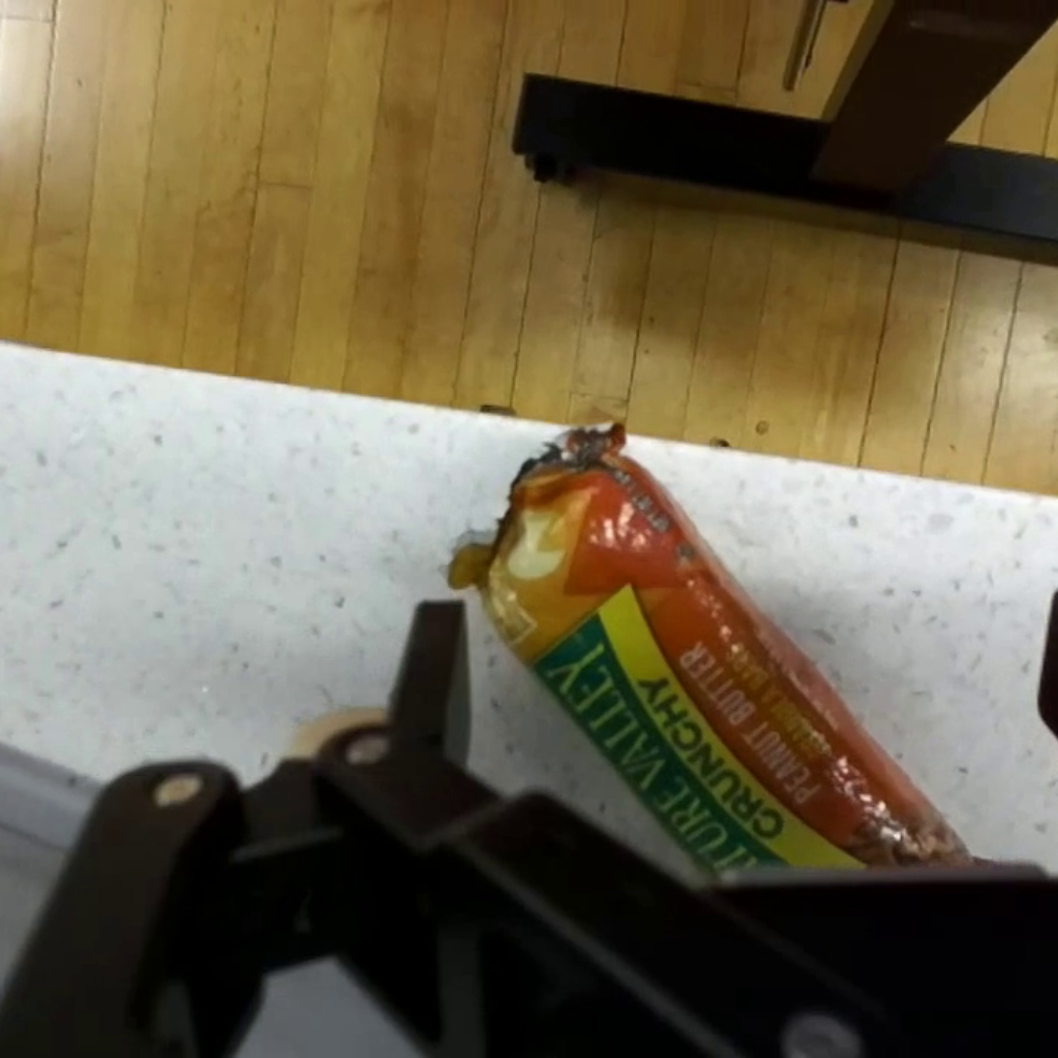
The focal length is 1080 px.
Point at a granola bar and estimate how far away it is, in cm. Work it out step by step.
Location: (692, 678)
Edge pixels: (614, 770), (782, 632)
Size in the image = √((782 - 614)² + (770 - 632)²) = 217 px
Real size ≈ 4.1 cm
Depth = focal length · real size / size in the image = 1080 · 4.1 / 217 = 20.4 cm
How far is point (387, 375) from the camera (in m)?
1.048
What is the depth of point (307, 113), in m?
1.041
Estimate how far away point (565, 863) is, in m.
0.090
